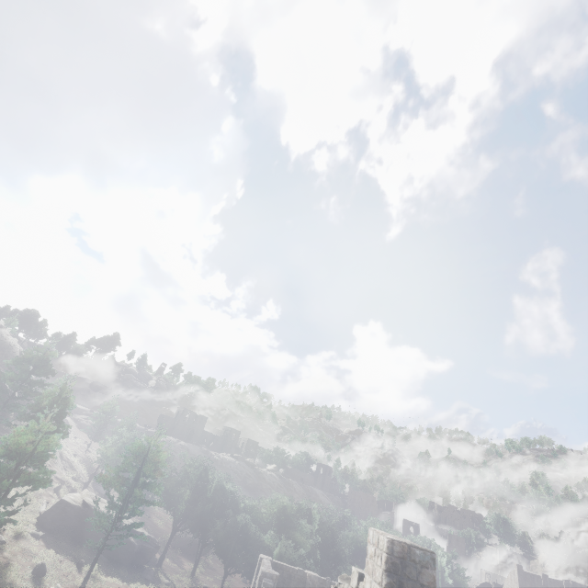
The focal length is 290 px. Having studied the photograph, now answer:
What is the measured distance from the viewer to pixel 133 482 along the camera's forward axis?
1027 inches

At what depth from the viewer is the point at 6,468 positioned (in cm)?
1859

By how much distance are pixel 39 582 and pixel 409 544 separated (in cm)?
2868

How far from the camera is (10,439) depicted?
18.9m

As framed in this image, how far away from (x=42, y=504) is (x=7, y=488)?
19.2 metres

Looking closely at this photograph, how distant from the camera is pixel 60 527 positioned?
28547mm

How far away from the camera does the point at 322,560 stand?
141ft

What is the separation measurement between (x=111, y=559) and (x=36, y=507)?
31.5ft

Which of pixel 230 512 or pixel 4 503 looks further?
pixel 230 512

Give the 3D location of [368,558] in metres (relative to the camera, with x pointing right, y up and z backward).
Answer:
(2.08, -7.32, -8.15)

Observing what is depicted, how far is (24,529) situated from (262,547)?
78.7 ft

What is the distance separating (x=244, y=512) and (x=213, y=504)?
4470 millimetres

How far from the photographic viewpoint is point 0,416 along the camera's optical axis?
35.3 meters

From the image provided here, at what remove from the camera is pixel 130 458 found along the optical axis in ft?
87.0

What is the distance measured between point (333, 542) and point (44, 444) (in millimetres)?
44903

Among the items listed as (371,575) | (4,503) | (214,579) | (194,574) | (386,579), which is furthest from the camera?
(214,579)

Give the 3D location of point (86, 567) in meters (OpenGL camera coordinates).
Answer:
(-17.77, -23.45, -25.22)

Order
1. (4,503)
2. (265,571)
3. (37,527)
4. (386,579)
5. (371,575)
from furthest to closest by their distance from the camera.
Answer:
(37,527), (265,571), (4,503), (371,575), (386,579)

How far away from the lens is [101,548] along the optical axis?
22922 millimetres

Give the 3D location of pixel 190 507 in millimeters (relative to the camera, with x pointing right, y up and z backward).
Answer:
(-13469, -27836, -38312)

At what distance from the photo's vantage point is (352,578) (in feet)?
30.7

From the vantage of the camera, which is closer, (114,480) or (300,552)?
(114,480)

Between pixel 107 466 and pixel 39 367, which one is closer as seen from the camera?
pixel 107 466
